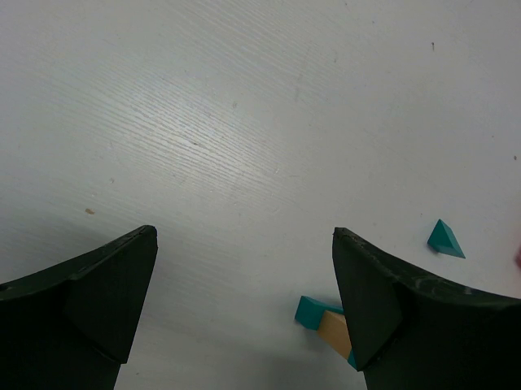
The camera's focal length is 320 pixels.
L/R offset to the teal block located at (310, 310) from the tips?
[1] right by 0.06 meters
[2] left by 0.06 meters
1
How much approach distance remains between the fingertips and the teal block located at (310, 310)?
0.03 meters
